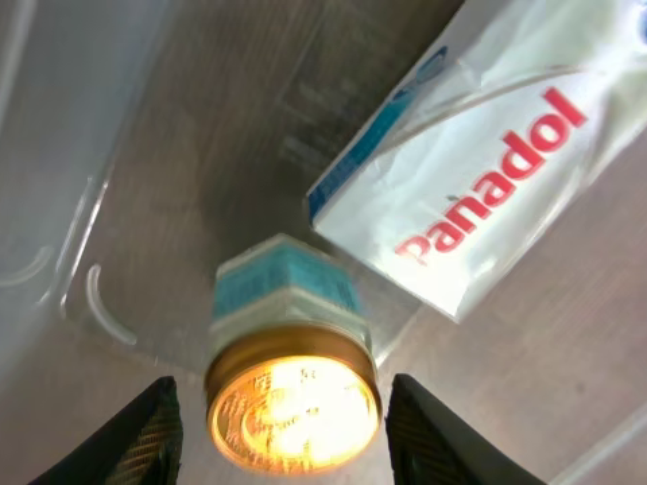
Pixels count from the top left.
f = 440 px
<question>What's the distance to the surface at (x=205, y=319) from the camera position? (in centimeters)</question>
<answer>Around 14.5 cm.</answer>
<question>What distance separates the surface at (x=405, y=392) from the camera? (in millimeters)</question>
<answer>Depth: 85 mm.</answer>
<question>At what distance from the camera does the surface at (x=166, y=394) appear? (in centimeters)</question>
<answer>8.3 cm from the camera.</answer>
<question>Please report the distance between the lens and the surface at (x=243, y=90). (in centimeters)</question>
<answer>I'd say 11.4 cm.</answer>
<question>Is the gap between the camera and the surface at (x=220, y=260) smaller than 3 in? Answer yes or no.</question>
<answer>no</answer>
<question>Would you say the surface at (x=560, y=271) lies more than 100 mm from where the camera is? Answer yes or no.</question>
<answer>yes</answer>
